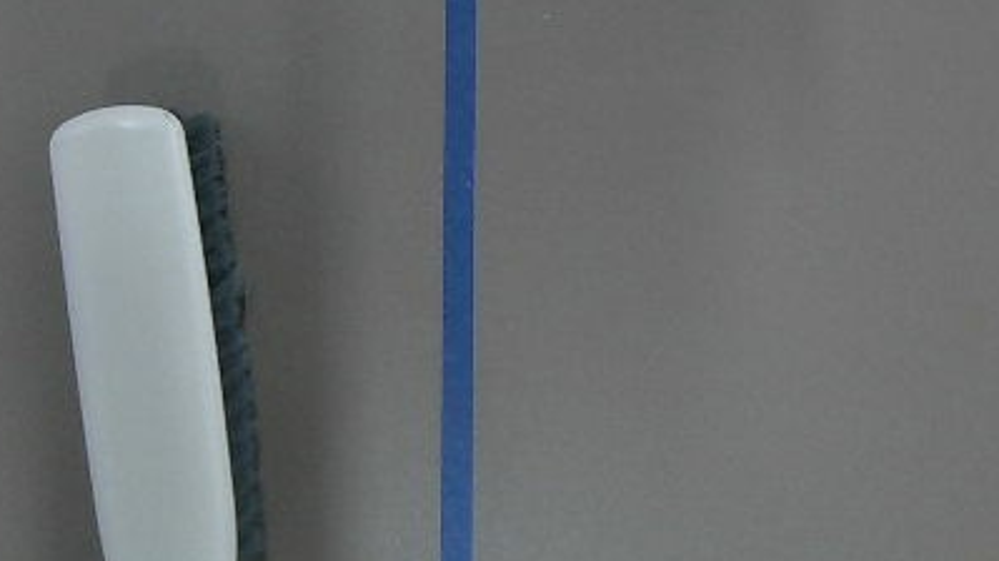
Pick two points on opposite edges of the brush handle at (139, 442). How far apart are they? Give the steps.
True span: about 3.7 cm
Opposite edges: (89, 449), (223, 431)
Span in pixels = sqrt((223 - 89)^2 + (449 - 431)^2) = 135 px
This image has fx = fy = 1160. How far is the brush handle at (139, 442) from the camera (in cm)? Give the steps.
Depth = focal length * true span / span in pixels = 1160 * 3.7 / 135 = 31.8 cm
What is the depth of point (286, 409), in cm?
37.1
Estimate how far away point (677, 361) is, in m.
0.37
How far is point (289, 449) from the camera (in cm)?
37.0
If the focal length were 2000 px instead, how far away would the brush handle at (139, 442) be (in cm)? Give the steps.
Depth = focal length * true span / span in pixels = 2000 * 3.7 / 135 = 54.8 cm
